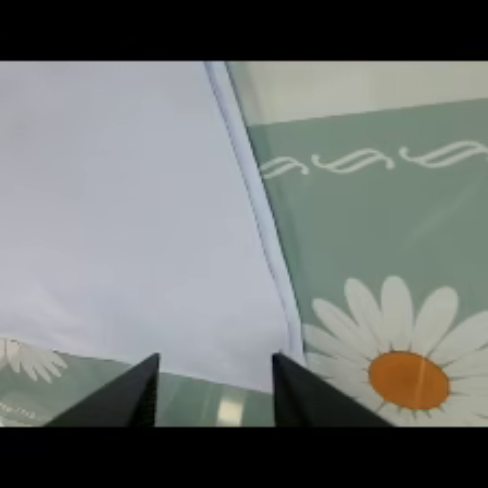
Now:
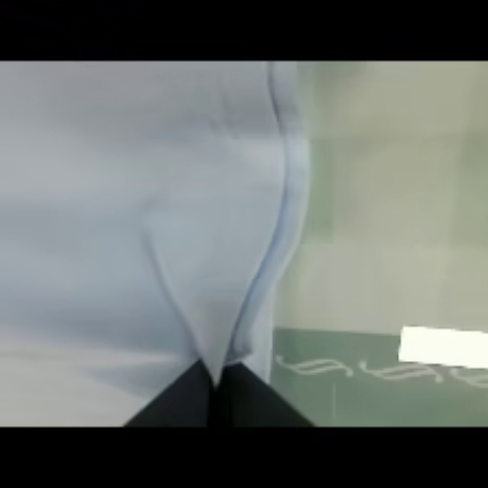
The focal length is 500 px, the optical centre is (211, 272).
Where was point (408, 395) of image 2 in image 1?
[364, 189]
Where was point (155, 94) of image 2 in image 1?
out of view
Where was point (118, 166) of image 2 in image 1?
out of view
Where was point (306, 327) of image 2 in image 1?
[258, 123]
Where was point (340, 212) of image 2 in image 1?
out of view
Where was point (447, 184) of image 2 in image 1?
out of view
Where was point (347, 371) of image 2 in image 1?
[303, 169]
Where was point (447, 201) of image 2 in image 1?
out of view
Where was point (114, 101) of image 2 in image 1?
out of view
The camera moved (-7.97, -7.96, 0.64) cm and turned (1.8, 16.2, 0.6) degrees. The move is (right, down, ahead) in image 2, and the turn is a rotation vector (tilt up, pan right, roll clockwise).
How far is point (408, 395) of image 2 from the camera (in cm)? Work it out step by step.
Same point in image 1: (364, 189)
Lens distortion: small
With the camera's turn undone = (364, 189) rotated by (-1.8, -16.2, -0.6) degrees = (217, 208)
Parallax in x = 217 - 408 = -191 px
Pixels from centre = 217 - 211 = 6 px
Depth = (focal length * move right - pixels from centre * move ahead) / parallax = (500 * (-7.97) - 6 * 0.64) / (-191) = (-3985 - 3.84) / (-191) = -3988.84 / (-191) = 20.9 cm
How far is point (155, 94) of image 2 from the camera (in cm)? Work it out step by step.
Same point in image 1: out of view, so can't triangulate
Depth: about 17.1 cm
